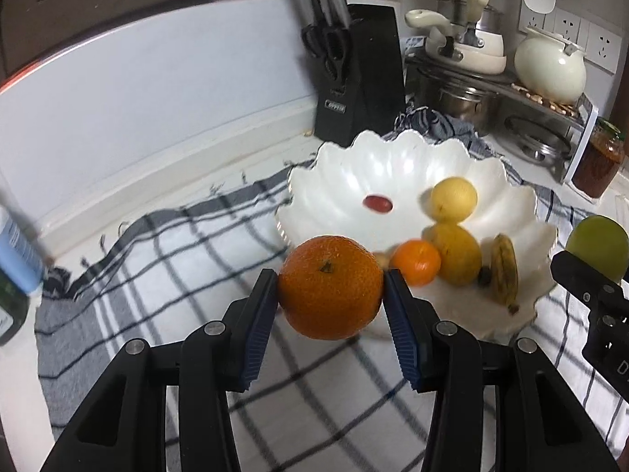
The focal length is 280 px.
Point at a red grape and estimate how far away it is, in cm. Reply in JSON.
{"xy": [378, 202], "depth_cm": 32.7}
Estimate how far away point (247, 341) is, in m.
0.071
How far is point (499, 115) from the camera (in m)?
0.528
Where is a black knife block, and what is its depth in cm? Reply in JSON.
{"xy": [359, 72], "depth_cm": 36.7}
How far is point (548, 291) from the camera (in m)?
0.176
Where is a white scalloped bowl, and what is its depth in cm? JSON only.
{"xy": [333, 195], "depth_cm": 32.6}
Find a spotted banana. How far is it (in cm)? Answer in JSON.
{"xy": [505, 271], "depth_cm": 21.9}
